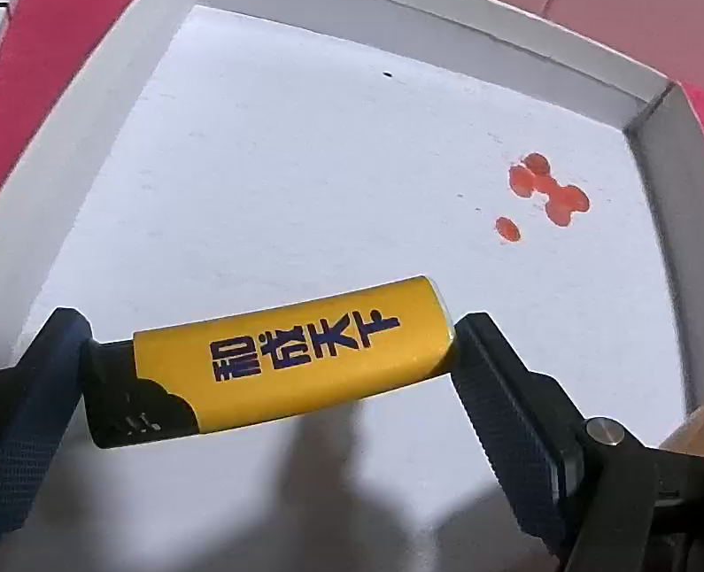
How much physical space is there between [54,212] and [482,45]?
0.641ft

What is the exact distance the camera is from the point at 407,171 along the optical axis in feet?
0.665

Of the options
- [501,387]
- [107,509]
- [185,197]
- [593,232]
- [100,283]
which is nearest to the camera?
[501,387]

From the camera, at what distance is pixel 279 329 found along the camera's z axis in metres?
0.109

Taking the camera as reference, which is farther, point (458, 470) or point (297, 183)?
point (297, 183)

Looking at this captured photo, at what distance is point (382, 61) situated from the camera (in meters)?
0.231

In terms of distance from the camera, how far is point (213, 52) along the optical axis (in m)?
0.207

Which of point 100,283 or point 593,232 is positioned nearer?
point 100,283

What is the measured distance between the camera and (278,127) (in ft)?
0.643

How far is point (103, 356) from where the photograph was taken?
100 mm

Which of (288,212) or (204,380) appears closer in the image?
(204,380)

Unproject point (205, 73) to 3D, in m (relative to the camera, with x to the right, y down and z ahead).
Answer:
(-0.058, -0.085, 0.201)

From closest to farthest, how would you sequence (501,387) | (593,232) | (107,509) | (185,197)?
1. (501,387)
2. (107,509)
3. (185,197)
4. (593,232)

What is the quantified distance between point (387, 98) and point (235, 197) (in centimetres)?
8.5

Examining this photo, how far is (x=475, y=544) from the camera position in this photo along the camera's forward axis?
142mm

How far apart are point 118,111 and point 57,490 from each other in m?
0.126

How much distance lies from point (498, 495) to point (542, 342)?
56mm

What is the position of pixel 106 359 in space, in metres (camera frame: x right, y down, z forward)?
(-0.047, 0.016, 0.099)

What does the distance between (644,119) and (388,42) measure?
0.145 meters

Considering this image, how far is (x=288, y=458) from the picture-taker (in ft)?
0.464

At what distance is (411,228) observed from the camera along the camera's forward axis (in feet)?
0.622

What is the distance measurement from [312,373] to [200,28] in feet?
0.580

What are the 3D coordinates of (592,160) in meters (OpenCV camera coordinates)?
(0.117, -0.054, 0.239)
